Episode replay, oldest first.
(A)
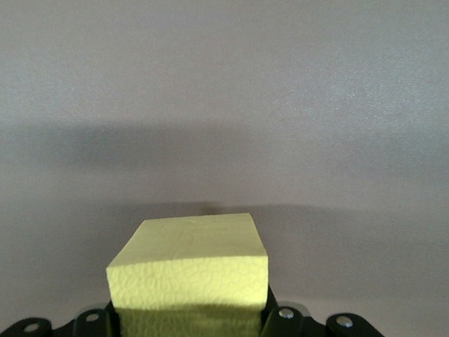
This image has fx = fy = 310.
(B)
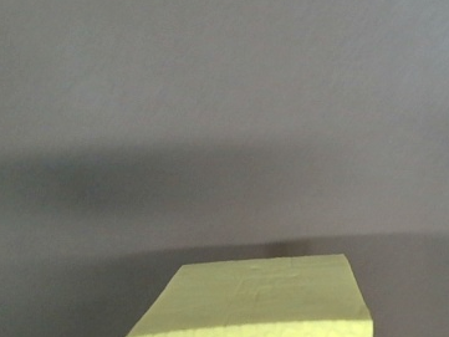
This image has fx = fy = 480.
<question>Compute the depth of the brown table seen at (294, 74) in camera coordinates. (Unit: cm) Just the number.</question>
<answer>20.9</answer>
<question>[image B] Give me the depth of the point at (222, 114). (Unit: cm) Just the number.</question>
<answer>21.8</answer>
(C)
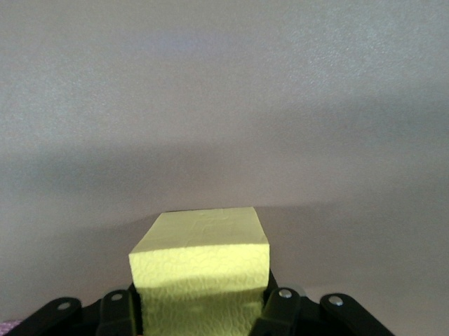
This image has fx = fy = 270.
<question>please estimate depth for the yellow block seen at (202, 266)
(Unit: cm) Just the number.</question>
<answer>11.3</answer>
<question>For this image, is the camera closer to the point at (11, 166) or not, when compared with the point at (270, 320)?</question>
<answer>Nope</answer>
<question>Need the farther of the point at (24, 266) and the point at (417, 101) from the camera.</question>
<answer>point at (24, 266)</answer>
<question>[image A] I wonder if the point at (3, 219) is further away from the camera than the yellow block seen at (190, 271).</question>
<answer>Yep</answer>
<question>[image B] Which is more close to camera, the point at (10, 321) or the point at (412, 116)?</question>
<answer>point at (412, 116)</answer>
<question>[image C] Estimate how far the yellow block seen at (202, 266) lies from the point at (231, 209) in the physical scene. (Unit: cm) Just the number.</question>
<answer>6.2</answer>
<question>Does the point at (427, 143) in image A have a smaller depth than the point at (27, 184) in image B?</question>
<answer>Yep</answer>
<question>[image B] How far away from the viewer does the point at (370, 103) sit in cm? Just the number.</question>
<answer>20.4</answer>
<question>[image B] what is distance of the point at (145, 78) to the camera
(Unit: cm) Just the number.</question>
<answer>22.4</answer>
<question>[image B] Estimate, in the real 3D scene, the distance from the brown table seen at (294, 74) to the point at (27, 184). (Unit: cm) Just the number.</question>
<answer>13.6</answer>
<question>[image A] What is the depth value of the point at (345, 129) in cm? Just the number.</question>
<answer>20.7</answer>
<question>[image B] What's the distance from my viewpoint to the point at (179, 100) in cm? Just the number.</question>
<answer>22.2</answer>
